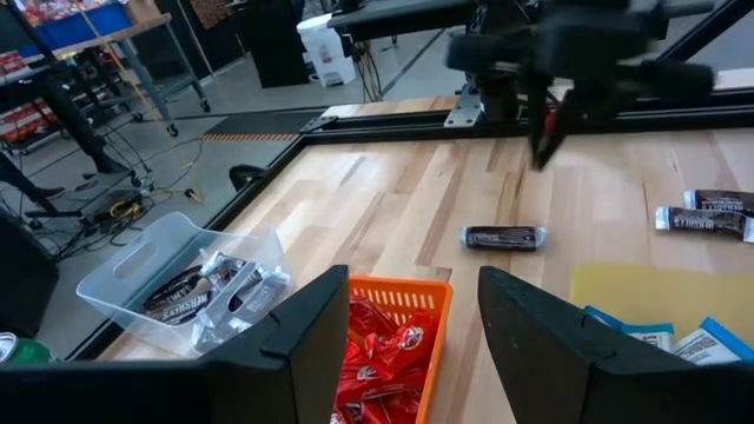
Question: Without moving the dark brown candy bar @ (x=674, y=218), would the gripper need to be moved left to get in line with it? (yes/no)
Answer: no

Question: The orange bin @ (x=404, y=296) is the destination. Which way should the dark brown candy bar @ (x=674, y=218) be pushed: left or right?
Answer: left

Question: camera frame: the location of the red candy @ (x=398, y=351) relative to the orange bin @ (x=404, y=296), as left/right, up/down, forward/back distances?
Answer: left: 8 millimeters; down: 30 millimeters; back: 52 millimeters

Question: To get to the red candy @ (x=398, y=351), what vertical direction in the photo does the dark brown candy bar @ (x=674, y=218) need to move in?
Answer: down

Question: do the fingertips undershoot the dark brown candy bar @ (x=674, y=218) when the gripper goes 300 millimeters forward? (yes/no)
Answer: no

